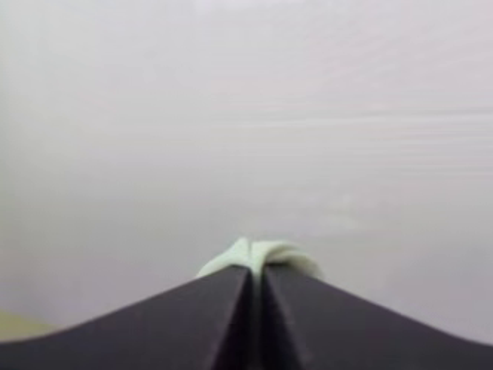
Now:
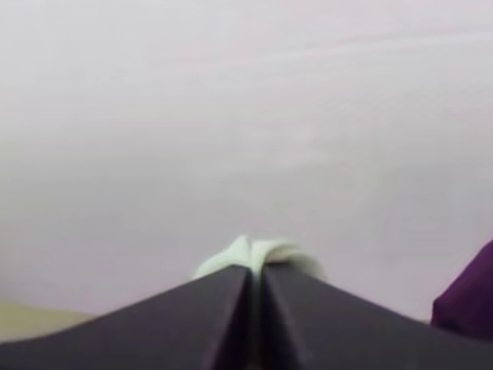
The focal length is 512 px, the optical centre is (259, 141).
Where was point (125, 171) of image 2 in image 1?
[182, 214]
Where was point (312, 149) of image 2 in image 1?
[369, 211]
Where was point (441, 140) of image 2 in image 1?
out of view
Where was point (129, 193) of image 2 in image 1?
[183, 236]
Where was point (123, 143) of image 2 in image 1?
[185, 186]
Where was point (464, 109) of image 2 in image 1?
out of view
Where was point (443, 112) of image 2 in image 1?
out of view
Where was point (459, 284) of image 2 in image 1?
out of view
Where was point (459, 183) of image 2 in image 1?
out of view
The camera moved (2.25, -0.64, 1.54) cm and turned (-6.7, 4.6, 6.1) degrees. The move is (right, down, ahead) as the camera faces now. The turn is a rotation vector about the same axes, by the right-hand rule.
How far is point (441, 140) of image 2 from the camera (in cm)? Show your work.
Match in image 1: out of view, so can't triangulate
Estimated depth ~ 47.2 cm
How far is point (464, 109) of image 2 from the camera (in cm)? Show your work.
Match in image 1: out of view, so can't triangulate
Estimated depth ~ 45.5 cm
